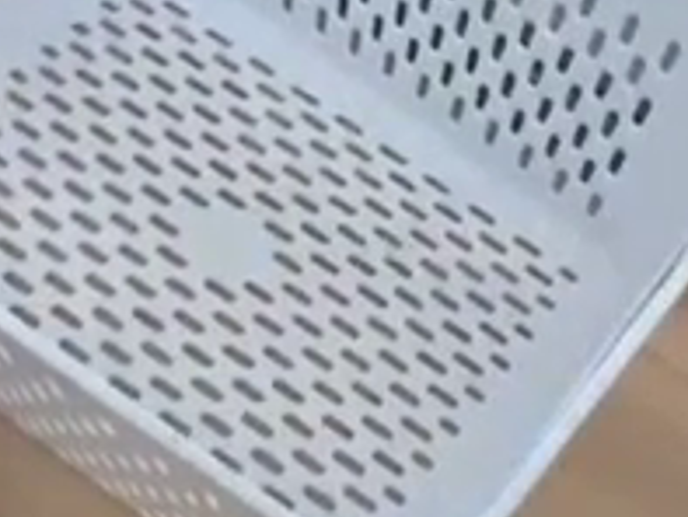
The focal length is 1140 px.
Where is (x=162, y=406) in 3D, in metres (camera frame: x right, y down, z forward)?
(-0.040, 0.034, 0.262)

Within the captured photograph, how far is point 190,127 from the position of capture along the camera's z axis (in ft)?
0.995

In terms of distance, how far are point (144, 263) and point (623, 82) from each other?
0.395 feet

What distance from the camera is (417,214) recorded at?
29.7 cm

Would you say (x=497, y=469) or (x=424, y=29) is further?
(x=424, y=29)

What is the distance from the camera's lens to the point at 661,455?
0.879ft

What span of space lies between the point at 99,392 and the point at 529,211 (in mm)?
157

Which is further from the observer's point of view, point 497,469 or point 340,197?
point 340,197

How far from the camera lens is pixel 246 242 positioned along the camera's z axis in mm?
288

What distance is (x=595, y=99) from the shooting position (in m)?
0.266

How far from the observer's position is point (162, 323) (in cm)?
27.4

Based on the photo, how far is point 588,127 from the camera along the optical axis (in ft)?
0.892

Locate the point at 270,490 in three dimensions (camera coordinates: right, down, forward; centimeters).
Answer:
(-1.6, 5.2, 25.5)

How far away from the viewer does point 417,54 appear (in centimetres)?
29.9

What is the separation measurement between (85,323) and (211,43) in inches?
3.50

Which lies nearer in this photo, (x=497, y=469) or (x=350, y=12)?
(x=497, y=469)

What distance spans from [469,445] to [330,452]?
33 mm
